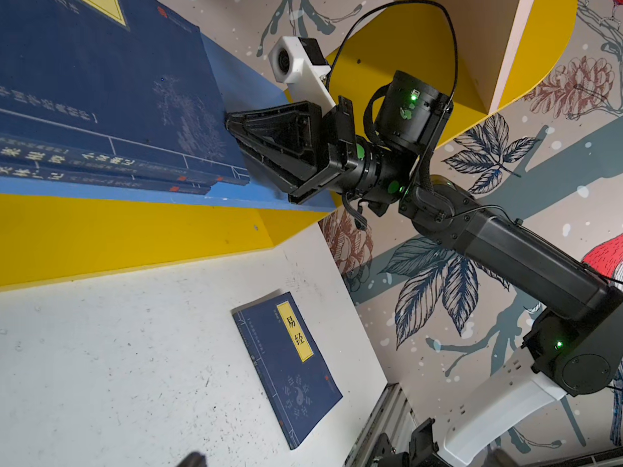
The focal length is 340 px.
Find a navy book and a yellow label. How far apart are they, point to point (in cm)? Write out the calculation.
Navy book: pixel (301, 389), depth: about 49.5 cm
Yellow label: pixel (294, 328), depth: about 53.9 cm
Gap in the image plane: about 7.8 cm
Depth gap = 53.9 - 49.5 = 4.4 cm
Distance = sqrt(gap in the image plane^2 + depth gap^2) = sqrt(7.8^2 + 4.4^2) = 9.0 cm
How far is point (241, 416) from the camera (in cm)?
39.8
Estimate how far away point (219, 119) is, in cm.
27.7
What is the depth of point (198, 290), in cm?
41.8
